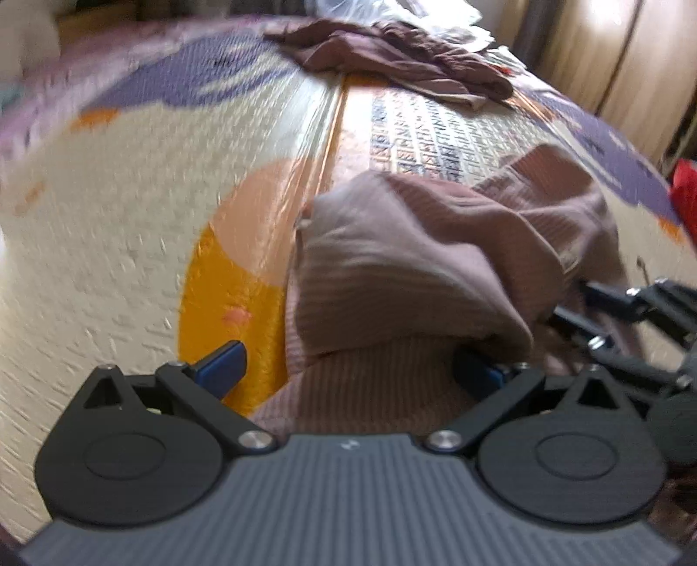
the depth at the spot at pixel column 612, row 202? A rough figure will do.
about 331 mm
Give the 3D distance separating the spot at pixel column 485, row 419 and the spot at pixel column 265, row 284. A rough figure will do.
about 145 mm
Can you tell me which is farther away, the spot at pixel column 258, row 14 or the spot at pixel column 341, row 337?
the spot at pixel column 258, row 14
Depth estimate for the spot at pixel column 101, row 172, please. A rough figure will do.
about 229 mm
